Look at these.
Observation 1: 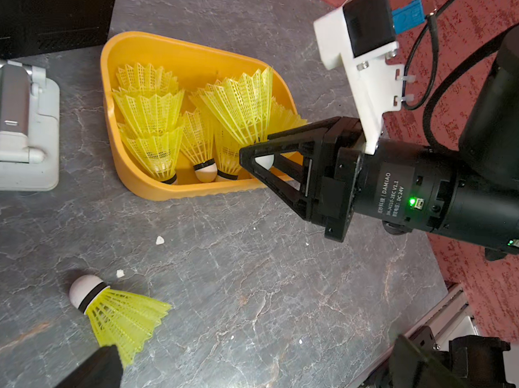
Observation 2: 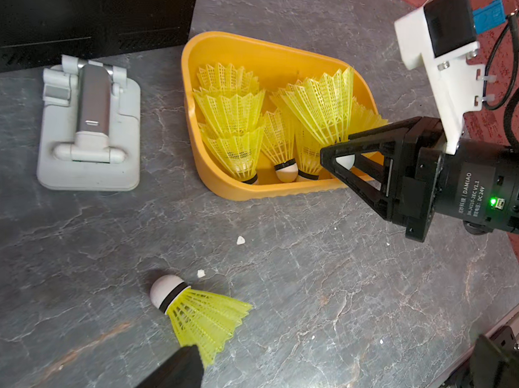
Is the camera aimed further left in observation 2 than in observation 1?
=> yes
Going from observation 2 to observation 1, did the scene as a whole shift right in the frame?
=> no
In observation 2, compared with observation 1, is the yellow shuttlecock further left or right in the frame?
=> right
